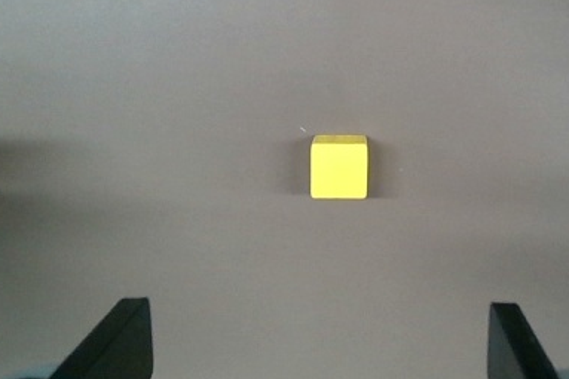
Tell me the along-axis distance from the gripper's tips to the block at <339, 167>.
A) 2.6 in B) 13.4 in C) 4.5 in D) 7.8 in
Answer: B)
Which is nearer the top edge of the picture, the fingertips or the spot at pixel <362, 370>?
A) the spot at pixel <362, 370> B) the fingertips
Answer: B)
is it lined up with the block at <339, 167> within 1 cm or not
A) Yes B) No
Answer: B)
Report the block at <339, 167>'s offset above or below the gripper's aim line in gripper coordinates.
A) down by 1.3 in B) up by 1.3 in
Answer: A)
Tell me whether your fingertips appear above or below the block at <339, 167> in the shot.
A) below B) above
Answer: A)
